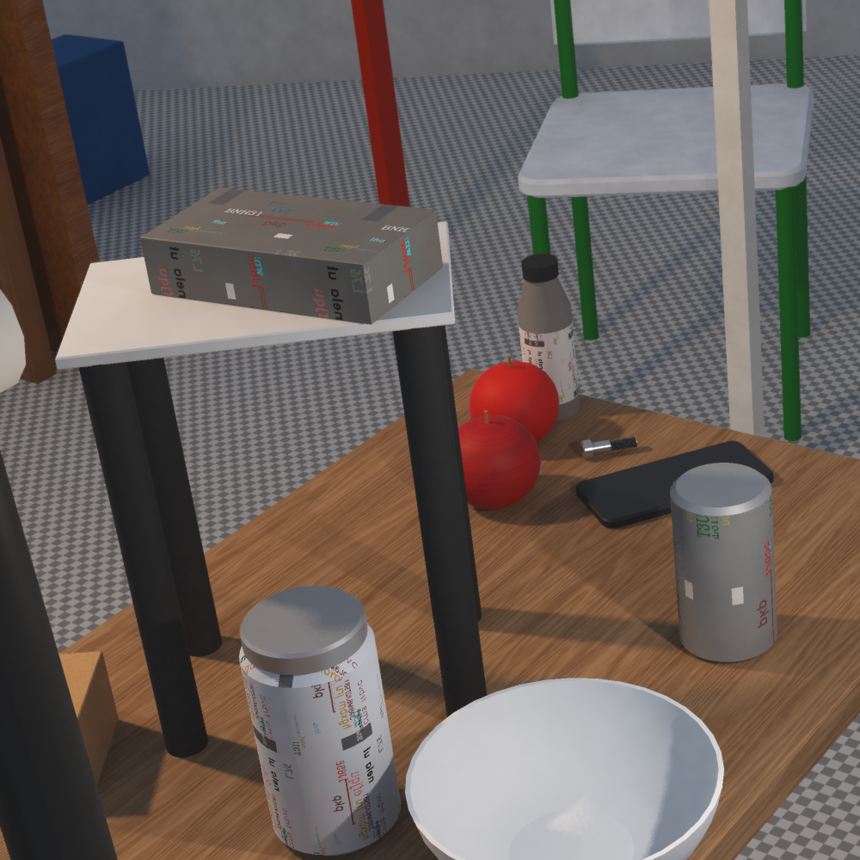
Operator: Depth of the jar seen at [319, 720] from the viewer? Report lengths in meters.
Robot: 1.08
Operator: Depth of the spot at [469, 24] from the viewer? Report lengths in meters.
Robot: 4.86
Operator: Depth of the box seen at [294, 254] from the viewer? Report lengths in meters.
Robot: 1.09
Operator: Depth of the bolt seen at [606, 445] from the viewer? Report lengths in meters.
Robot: 1.52
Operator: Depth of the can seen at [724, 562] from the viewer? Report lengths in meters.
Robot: 1.21
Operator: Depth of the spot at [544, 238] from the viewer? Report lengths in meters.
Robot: 2.93
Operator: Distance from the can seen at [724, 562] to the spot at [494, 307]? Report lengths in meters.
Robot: 2.41
